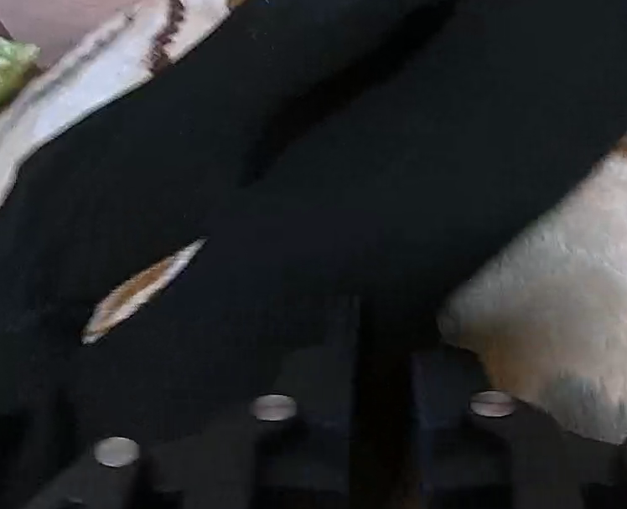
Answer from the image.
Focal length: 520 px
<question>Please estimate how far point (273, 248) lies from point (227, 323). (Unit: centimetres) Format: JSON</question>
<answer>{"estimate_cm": 2.8}</answer>
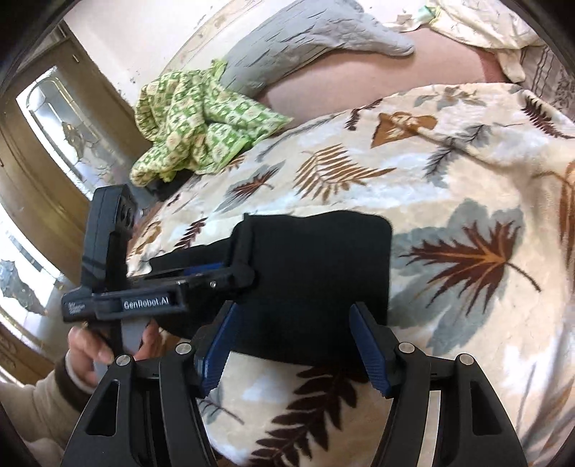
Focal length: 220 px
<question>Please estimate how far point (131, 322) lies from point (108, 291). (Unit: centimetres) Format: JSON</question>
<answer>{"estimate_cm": 3.4}</answer>
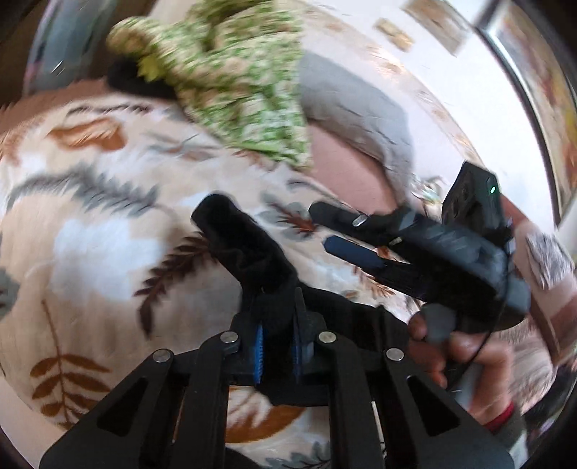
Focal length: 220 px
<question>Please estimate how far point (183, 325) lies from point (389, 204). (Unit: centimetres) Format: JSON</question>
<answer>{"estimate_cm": 73.4}</answer>
